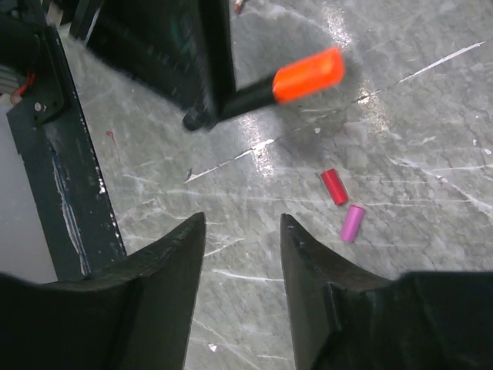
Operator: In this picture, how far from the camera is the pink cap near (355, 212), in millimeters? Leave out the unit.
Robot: 253
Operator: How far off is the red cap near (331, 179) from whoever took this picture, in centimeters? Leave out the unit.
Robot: 26.1
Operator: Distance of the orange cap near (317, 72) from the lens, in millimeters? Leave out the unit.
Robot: 149
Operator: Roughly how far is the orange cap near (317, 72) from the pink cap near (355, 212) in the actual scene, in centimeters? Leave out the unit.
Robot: 14.2
